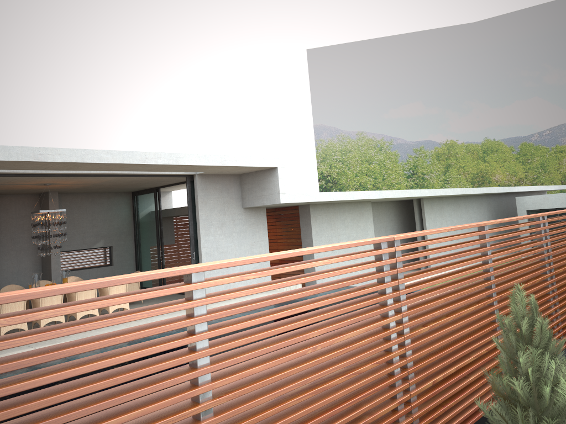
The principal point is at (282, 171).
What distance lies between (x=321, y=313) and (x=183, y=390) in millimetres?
1076

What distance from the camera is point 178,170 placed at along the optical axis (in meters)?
11.4

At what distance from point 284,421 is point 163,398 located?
0.83m

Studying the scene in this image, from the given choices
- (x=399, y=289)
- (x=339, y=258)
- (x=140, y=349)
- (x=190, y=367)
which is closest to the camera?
(x=140, y=349)

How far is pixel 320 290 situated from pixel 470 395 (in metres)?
2.36

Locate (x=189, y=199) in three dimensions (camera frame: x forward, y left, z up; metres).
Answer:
(12.38, 2.37, -0.71)

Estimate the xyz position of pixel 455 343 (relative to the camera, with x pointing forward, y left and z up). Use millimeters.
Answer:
(4401, -1551, -1552)

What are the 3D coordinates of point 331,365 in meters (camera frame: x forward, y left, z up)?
(3.21, -0.32, -1.28)

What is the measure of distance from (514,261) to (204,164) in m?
6.80

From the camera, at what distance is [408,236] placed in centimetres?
399

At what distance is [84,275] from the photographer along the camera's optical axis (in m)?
14.9

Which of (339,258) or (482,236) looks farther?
(482,236)

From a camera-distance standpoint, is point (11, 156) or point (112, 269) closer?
point (11, 156)

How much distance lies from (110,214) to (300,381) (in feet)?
45.7

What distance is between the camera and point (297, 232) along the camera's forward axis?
1594 centimetres

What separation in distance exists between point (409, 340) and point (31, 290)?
2894 millimetres

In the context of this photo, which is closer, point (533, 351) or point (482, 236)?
point (533, 351)

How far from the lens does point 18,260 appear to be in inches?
536

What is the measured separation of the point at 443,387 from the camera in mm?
4075

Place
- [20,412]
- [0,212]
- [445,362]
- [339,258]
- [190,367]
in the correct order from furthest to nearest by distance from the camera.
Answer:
[0,212]
[445,362]
[339,258]
[190,367]
[20,412]

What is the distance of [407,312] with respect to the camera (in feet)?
12.6

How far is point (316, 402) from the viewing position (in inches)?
119

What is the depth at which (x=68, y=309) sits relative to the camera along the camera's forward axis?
6.74 ft
